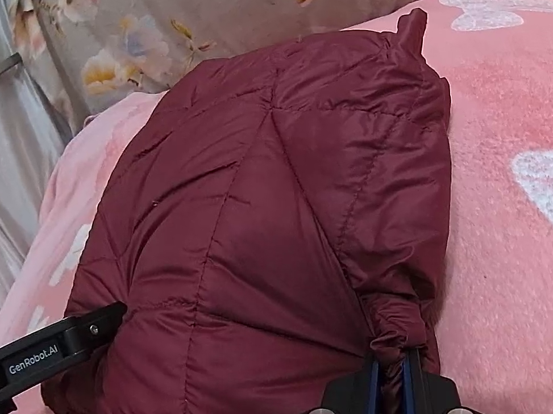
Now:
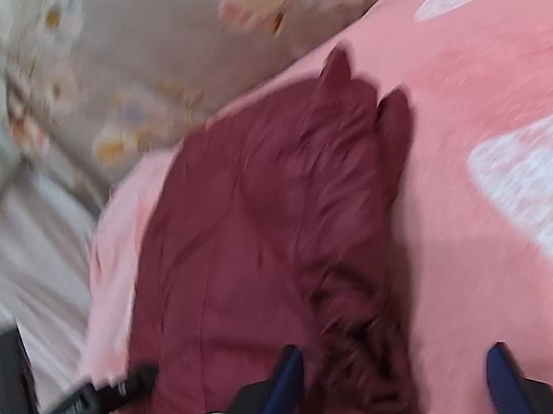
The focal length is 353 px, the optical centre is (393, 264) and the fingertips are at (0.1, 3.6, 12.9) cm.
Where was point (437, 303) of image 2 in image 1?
[474, 296]
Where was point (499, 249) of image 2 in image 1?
[545, 254]
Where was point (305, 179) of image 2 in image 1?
[372, 144]
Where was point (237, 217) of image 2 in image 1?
[268, 160]
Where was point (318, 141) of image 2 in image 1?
[394, 106]
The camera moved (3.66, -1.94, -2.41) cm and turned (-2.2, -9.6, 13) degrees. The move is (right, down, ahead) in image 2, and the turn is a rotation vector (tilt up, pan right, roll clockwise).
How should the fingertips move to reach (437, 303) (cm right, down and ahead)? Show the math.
Match in image 1: (474, 296)
Lens distortion: small
Corrected for the turn = (474, 296) rotated by (2.2, 9.6, -13) degrees = (543, 257)
Parallax in x = 543 - 437 = 106 px
Pixels from centre = 543 - 393 = 150 px
Depth = (focal length × move right - pixels from centre × move ahead) / parallax = (353 × 3.66 - 150 × (-2.41)) / 106 = (1291.98 - (-361.5)) / 106 = 1653.48 / 106 = 15.6 cm
Right of the camera = (x - centre x) × depth / focal length = (437 - 393) × 15.6 / 353 = 1.9 cm
Down from the camera = (y - centre y) × depth / focal length = (303 - 264) × 15.6 / 353 = 1.7 cm
Offset = (right, down, depth) - fingertips = (1.9, 1.7, 15.6) - (0.1, 3.6, 12.9) = (1.8, -1.9, 2.7) cm
Is that point where the fingertips would close? no
